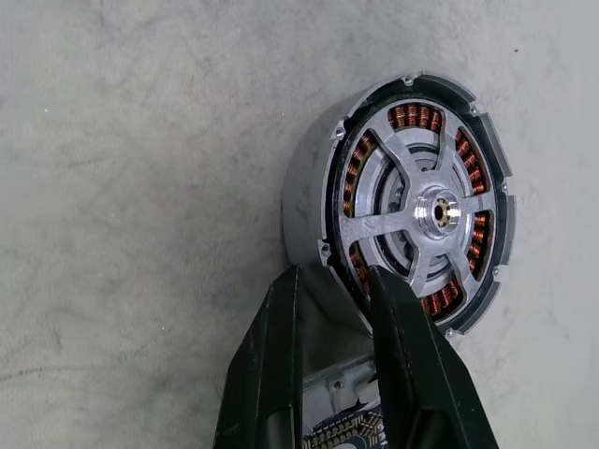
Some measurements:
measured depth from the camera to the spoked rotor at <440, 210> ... 11 centimeters
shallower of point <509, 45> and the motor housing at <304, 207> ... the motor housing at <304, 207>
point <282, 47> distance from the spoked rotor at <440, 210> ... 7 centimeters
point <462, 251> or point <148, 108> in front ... point <148, 108>
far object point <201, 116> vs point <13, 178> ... point <201, 116>
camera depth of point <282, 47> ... 12 centimeters
